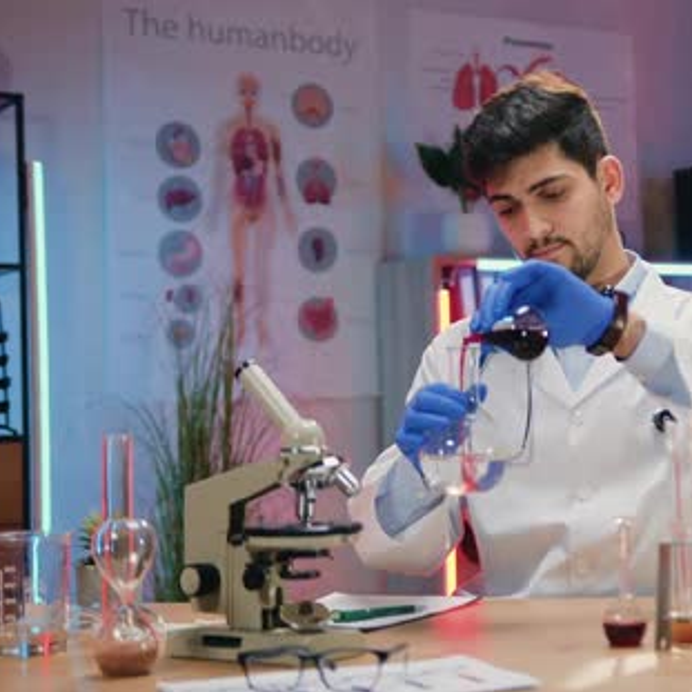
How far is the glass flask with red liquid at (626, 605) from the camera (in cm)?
183.3
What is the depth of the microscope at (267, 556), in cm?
190.3
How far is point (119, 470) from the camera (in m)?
1.936
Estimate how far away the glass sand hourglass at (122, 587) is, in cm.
181.7
